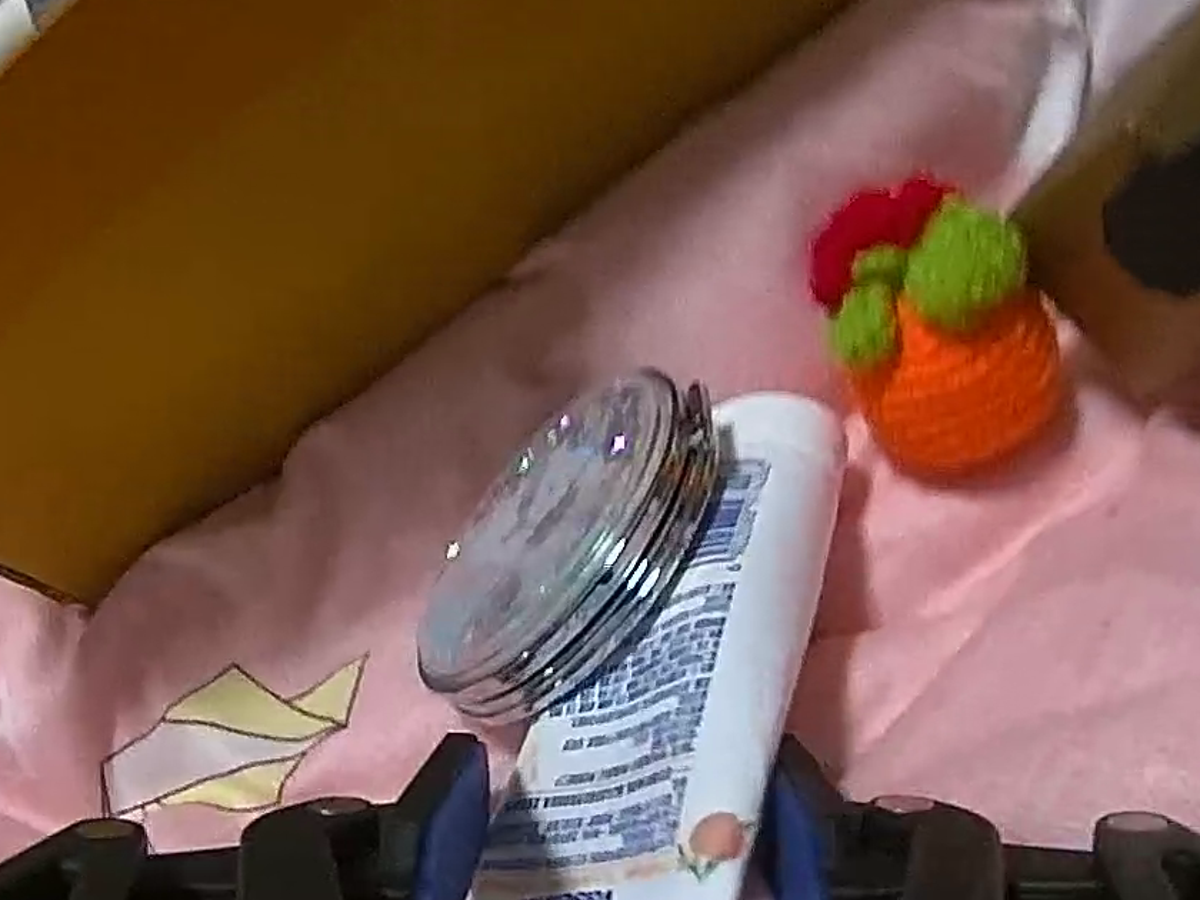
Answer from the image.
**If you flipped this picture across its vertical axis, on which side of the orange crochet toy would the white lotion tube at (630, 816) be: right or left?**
right

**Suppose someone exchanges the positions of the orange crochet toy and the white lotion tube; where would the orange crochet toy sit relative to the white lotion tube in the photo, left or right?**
left

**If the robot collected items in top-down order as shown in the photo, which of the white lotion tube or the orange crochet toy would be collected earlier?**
the orange crochet toy

